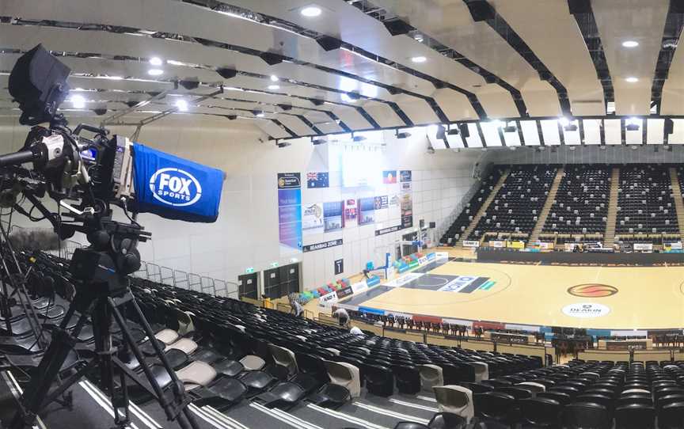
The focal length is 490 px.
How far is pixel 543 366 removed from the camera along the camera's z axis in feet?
39.0

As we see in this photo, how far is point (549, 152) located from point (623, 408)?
40346mm

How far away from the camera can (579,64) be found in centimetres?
984

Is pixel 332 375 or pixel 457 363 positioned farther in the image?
pixel 457 363

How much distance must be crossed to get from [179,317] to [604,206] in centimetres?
3453

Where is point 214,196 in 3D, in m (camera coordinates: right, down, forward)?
(-0.79, -0.11, 3.03)

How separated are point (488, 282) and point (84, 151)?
2421 centimetres

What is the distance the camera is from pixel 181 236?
64.3ft

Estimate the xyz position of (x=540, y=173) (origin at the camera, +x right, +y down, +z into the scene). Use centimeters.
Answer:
(1682, -346, 4138)

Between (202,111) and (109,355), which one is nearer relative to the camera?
(109,355)

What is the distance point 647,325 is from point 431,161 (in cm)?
2148

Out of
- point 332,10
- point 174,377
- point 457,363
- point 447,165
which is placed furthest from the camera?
point 447,165

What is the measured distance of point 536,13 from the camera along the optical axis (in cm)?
698

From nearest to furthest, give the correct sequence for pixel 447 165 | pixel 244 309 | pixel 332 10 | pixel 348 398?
pixel 348 398, pixel 332 10, pixel 244 309, pixel 447 165

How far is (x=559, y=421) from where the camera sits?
5.05 m

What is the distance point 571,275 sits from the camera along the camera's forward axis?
84.4 feet

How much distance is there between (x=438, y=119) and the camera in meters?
15.0

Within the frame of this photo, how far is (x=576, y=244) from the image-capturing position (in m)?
30.8

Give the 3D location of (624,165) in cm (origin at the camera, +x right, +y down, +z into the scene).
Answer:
(2298, -396, 3972)

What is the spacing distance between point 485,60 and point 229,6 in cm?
519

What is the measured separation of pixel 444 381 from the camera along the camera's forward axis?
746 cm

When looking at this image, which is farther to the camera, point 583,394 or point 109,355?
point 583,394

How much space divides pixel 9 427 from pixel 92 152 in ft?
4.91
